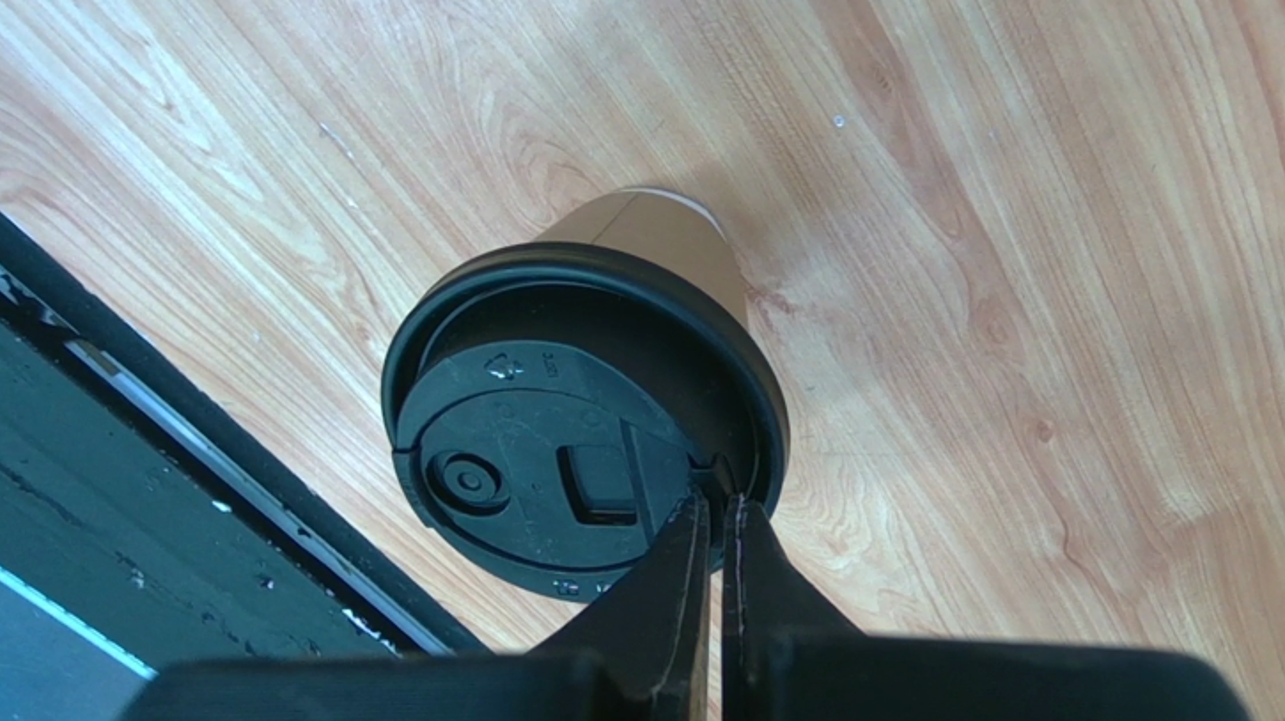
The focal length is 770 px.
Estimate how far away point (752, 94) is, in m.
0.221
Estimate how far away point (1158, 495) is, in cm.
28.6
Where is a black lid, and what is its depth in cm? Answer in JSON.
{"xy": [584, 399], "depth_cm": 14.4}
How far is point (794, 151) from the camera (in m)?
0.229
